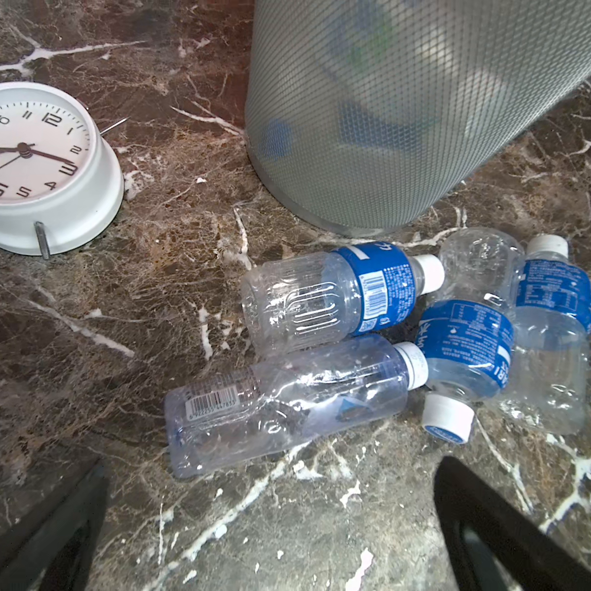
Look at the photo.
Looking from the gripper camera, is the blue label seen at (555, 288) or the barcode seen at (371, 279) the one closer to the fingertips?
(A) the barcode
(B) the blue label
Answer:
A
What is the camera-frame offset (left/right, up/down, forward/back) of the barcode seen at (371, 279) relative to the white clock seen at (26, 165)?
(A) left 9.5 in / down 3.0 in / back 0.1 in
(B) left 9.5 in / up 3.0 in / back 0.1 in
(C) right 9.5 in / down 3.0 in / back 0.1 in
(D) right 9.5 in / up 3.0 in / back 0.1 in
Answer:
C
